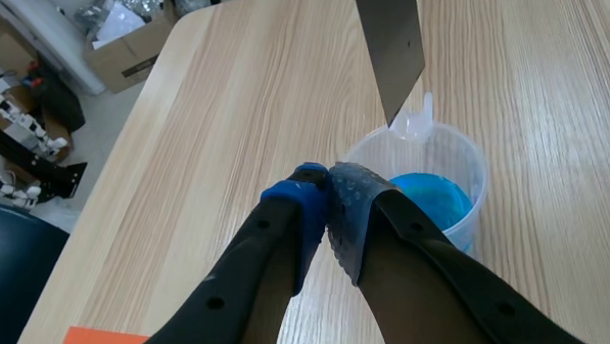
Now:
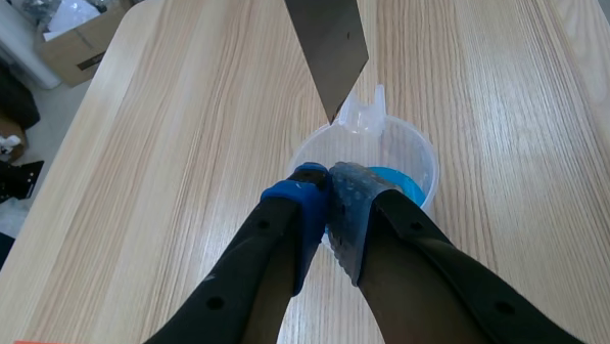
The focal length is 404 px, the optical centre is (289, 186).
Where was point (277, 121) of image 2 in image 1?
[322, 127]
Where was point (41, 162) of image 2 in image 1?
[84, 163]
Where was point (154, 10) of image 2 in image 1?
[203, 21]
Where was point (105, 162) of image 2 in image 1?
[156, 162]
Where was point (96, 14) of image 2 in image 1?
[141, 24]
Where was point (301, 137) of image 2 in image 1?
[346, 143]
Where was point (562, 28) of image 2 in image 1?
out of view
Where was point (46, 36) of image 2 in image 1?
[95, 44]
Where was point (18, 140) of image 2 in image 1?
[65, 142]
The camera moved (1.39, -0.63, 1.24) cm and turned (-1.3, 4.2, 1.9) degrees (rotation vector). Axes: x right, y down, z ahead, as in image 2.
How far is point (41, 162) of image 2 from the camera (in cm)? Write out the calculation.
Same point in image 1: (84, 163)
Lens distortion: small
Corrected for the turn = (84, 163) rotated by (1.3, -4.2, -1.9) degrees = (44, 160)
Disparity in x = 44 − 41 = 3 px, too small to triangulate
Depth by eye ≈ 175.2 cm
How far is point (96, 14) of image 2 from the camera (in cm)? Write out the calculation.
Same point in image 1: (141, 24)
Lens distortion: small
Corrected for the turn = (141, 24) rotated by (1.3, -4.2, -1.9) degrees = (99, 14)
Disparity in x = 99 − 96 = 3 px, too small to triangulate
Depth by eye ≈ 186.3 cm
